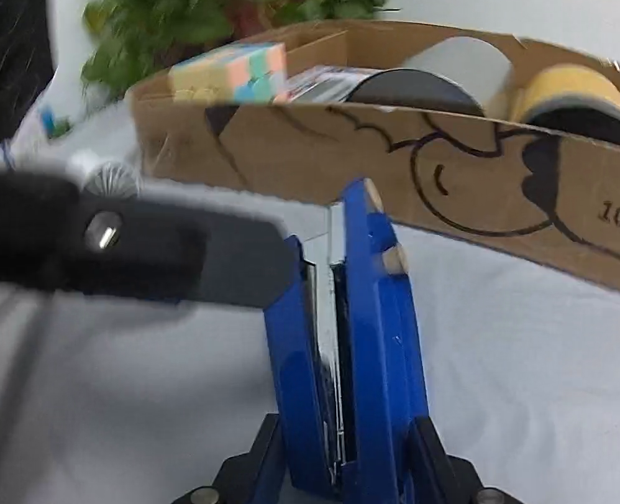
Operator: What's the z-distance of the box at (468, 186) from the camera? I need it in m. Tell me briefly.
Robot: Roughly 0.196 meters.
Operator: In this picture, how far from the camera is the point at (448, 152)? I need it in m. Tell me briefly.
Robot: It's about 0.190 meters away.
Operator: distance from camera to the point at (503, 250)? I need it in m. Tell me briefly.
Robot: Approximately 0.206 meters.
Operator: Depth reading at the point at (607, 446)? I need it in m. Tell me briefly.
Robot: Somewhere near 0.109 meters.
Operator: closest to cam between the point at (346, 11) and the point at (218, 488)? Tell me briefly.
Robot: The nearer one is the point at (218, 488).
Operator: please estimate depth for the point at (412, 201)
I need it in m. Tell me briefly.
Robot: I'd estimate 0.222 meters.
